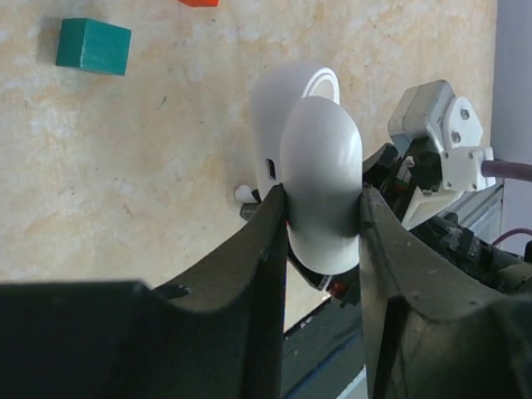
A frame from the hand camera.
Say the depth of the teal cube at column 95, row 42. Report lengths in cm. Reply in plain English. Along the camera's viewing axis, the teal cube at column 95, row 42 is 24.1 centimetres out.
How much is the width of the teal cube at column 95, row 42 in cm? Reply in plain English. The estimated width of the teal cube at column 95, row 42 is 3.3 centimetres.
